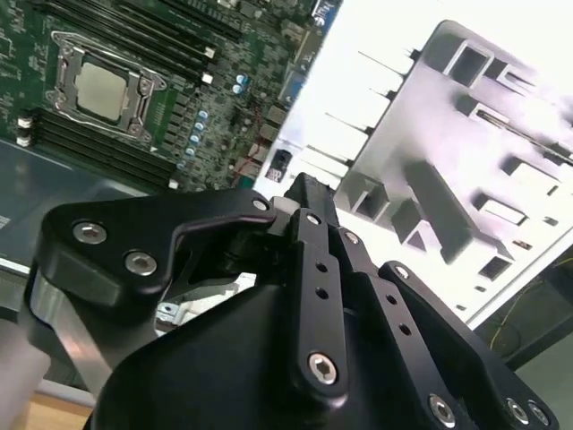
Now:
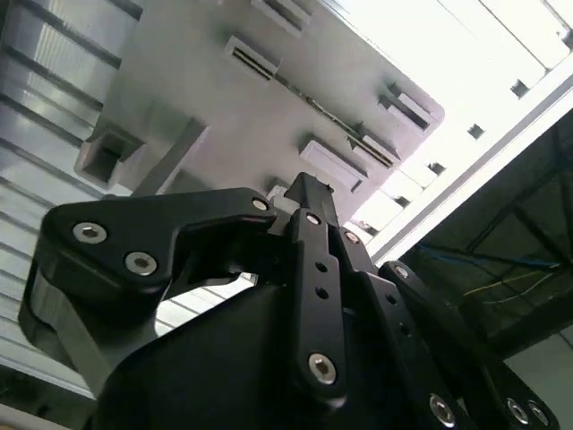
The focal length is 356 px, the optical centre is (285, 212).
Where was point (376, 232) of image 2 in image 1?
[556, 222]
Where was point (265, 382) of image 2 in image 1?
on the gripper
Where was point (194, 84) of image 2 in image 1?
[429, 137]
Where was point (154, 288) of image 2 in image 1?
on the gripper
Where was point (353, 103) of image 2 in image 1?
[550, 130]
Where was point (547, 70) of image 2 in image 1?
out of view
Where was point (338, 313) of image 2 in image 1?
on the gripper
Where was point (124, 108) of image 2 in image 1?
[371, 162]
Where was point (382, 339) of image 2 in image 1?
on the gripper
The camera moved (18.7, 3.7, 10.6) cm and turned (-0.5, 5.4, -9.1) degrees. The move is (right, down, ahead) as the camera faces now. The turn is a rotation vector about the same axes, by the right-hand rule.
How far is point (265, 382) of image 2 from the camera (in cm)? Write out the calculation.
In image 1: it moves with the camera, so can't triangulate
Depth by eye ≈ 6.6 cm
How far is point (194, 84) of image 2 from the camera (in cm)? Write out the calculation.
In image 1: (429, 137)
Lens distortion: small
Without the rotation = (429, 137) rotated by (0.5, -5.4, 9.1) degrees = (401, 157)
Disparity in x = 401 - 194 = 207 px
Pixels from centre = 401 - 285 = 116 px
Depth = (focal length · move right - pixels from centre · move ahead) / disparity = (356 · 18.7 - 116 · 10.6) / 207 = (6657.2 - 1229.6) / 207 = 5427.6 / 207 = 26.2 cm
